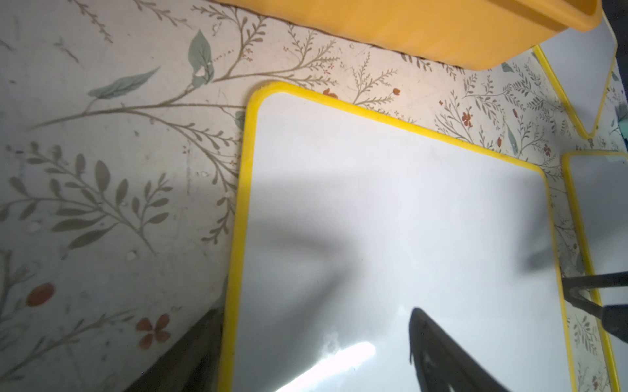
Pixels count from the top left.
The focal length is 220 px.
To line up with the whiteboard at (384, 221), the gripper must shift right.
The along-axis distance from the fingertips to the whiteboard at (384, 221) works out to 0.050 m.
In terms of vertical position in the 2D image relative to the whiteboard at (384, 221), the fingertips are further down.
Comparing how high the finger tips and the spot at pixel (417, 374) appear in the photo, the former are higher.
